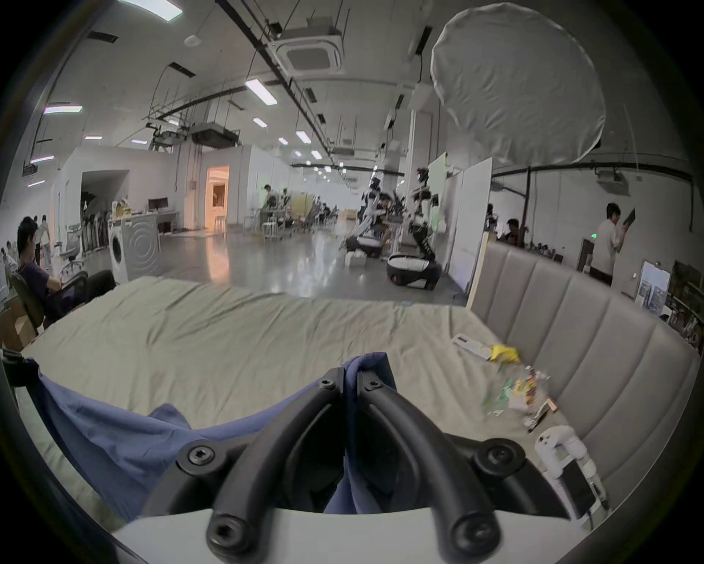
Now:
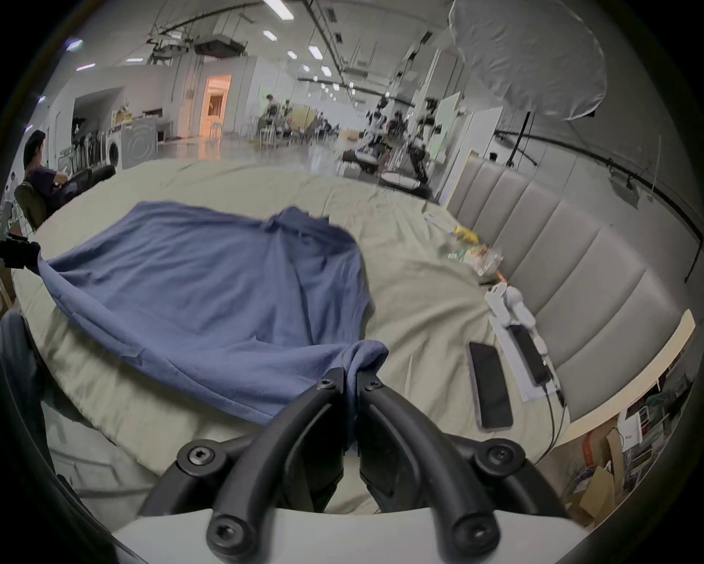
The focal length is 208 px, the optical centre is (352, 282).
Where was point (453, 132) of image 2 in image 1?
[447, 195]
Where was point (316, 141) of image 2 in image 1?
[317, 227]
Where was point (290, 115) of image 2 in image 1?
[289, 203]
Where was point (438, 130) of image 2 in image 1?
[435, 201]
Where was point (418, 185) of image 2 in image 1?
[427, 265]
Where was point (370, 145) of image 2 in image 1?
[370, 228]
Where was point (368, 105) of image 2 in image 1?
[360, 182]
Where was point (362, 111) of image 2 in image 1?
[355, 189]
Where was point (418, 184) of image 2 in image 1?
[427, 264]
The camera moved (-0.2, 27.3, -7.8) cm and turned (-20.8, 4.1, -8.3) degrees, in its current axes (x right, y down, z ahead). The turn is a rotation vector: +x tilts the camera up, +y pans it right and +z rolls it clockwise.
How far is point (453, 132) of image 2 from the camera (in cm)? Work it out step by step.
In image 1: (447, 195)
Lens distortion: too large to triangulate
Depth ~ 287.5 cm
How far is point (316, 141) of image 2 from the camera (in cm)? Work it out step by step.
In image 1: (317, 227)
Lens distortion: too large to triangulate
Depth ~ 547.2 cm
